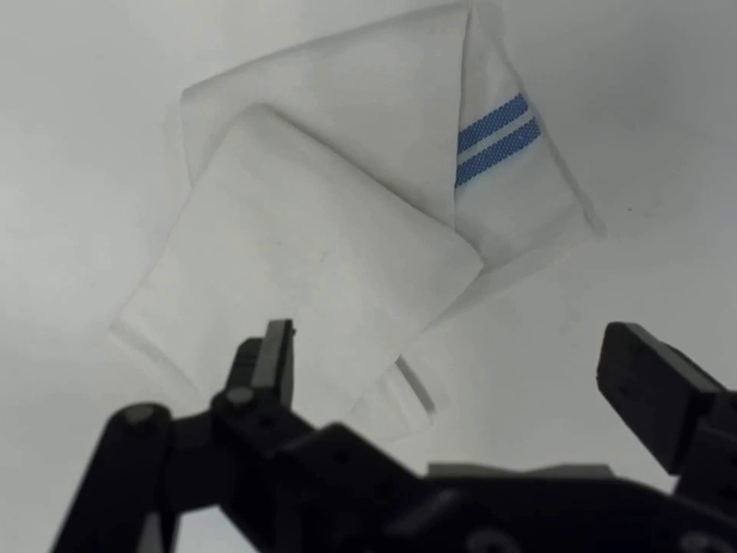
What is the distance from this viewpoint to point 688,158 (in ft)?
0.98

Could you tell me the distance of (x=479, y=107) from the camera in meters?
0.29

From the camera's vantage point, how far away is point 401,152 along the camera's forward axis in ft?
0.97

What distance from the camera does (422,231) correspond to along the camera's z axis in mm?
296

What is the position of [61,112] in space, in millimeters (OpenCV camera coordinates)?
(-171, -91, 304)

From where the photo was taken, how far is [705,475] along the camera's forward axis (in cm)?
9.1

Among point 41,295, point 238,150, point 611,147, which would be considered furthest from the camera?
point 41,295

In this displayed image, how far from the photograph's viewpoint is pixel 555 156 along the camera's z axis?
0.981 feet

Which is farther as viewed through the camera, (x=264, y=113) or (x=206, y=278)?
(x=206, y=278)

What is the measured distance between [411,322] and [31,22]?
260 millimetres

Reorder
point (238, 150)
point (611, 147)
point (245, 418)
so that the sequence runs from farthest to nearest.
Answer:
point (611, 147)
point (238, 150)
point (245, 418)

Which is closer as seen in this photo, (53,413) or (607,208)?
(607,208)

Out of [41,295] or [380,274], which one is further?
[41,295]

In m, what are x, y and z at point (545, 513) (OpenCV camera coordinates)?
(0.027, 0.037, 0.089)

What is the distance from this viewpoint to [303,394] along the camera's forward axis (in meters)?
0.33

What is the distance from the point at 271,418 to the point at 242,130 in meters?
0.20

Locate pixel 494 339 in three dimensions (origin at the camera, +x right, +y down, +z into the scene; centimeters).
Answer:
(7.3, 3.7, 33.0)

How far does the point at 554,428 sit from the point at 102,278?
0.937 ft

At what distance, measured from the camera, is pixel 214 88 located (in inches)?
11.20

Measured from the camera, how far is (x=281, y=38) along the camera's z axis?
0.29 m

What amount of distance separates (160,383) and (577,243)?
9.79 inches

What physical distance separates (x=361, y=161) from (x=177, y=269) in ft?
0.38

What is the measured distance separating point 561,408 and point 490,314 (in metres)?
0.07
